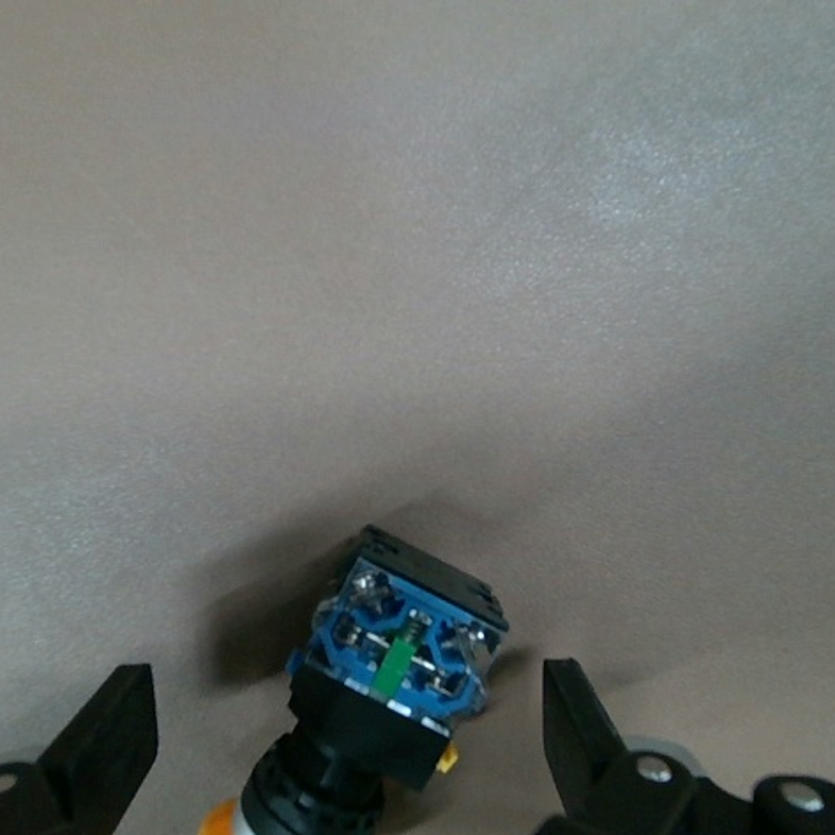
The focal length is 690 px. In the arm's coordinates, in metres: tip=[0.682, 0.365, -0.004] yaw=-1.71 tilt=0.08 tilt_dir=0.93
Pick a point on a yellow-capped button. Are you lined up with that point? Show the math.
Yellow-capped button: pixel (385, 682)
Where the gripper would land: (349, 675)
Error right in the picture ≈ 0.011 m
Error up in the picture ≈ 0.012 m
Picture right, in the arm's axes = (cos(yaw), sin(yaw)) = (cos(-1.71), sin(-1.71)) = (-0.139, -0.990)
Picture up, in the arm's axes = (-sin(yaw), cos(yaw)) = (0.990, -0.139)
Move = error right · picture right + error up · picture up = 0.011 · (-0.139, -0.990) + 0.012 · (0.990, -0.139) = (0.010, -0.013) m
Goal = tip + move = (0.682, 0.365) + (0.010, -0.013) = (0.692, 0.352) m
Distance to move = √(0.010² + (-0.013)²) = 0.016 m
Lined up (within 0.02 m)? 0.016 < 0.02, so yes
